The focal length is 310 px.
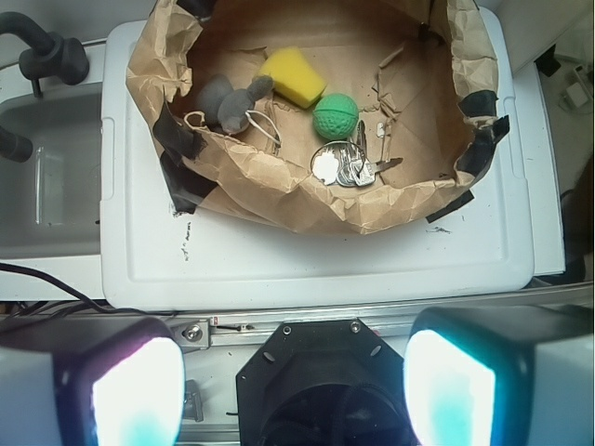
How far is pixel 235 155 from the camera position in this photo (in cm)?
18.8

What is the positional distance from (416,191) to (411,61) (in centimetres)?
16.5

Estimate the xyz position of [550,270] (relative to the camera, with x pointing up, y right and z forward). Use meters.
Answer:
(-0.044, 0.270, 0.287)

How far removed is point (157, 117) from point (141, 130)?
4.81 inches

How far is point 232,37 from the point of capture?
29.0 centimetres

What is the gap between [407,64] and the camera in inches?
11.09

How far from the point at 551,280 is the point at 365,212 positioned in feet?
0.826

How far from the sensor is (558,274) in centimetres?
28.9

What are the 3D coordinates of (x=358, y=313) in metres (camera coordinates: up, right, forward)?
(-0.080, 0.070, 0.283)

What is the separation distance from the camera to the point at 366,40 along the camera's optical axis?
0.944 ft

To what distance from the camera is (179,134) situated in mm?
193

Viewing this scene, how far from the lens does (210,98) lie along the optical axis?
26.2 centimetres

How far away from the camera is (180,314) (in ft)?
0.949

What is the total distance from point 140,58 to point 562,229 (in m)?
0.414

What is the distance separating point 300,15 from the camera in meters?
0.281

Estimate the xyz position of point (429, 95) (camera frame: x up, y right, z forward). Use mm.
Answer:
(121, 135, 273)
